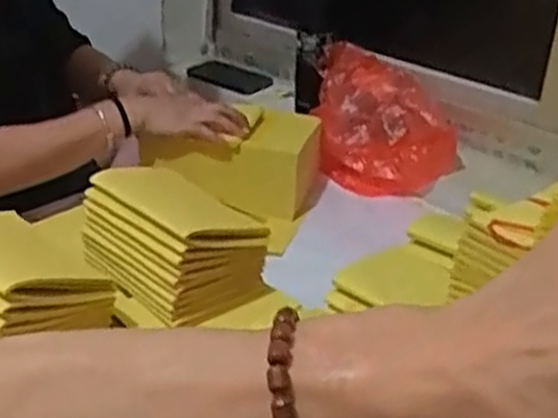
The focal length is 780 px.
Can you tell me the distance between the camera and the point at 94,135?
106.3cm

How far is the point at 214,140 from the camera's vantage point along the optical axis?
1096 millimetres

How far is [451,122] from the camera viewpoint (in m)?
1.243

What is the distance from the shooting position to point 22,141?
101.8 cm

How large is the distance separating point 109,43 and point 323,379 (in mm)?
1348

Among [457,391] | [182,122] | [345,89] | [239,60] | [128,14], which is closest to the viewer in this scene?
[457,391]

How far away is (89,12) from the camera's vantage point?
4.695ft

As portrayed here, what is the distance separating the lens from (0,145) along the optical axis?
3.313 feet

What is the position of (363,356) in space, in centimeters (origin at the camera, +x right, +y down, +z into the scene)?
(2.9, 5.1, 26.9)

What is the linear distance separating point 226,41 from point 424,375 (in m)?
1.462

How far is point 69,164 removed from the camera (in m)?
1.064

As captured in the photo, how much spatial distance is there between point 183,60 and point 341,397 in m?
1.416

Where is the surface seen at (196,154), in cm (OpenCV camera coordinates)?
(-11.9, -7.9, 112.1)

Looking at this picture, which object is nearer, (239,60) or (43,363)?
(43,363)

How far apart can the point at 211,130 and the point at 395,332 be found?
2.737 ft

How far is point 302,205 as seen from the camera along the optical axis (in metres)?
1.148

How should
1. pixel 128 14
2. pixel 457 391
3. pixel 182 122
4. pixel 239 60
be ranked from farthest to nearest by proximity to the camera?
pixel 239 60
pixel 128 14
pixel 182 122
pixel 457 391

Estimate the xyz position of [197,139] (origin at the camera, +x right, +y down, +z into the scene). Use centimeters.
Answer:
(-11.6, -9.8, 110.4)

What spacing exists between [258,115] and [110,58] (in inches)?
16.28

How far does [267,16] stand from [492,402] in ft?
4.704

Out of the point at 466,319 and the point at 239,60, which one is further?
the point at 239,60

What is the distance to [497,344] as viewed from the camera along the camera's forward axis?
0.855ft
